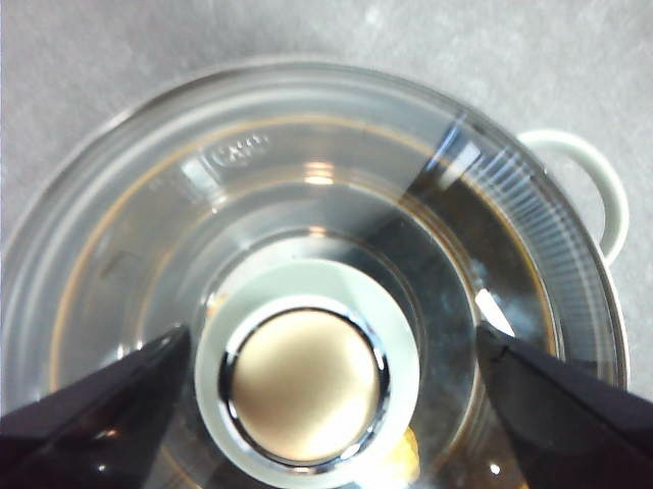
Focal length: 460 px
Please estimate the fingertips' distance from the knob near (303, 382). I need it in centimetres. 1.5 centimetres
